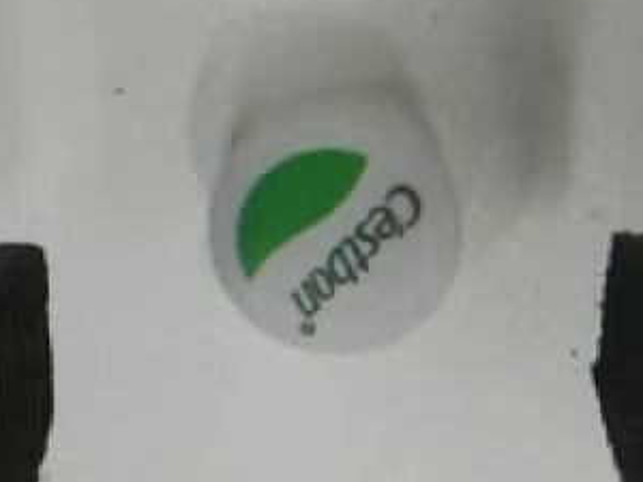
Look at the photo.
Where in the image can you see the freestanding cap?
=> <333, 234>
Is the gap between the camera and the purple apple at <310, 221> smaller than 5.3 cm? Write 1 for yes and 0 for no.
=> Not in the image.
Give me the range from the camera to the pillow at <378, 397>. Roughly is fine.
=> Not in this picture.
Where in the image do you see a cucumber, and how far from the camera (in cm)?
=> Not visible.
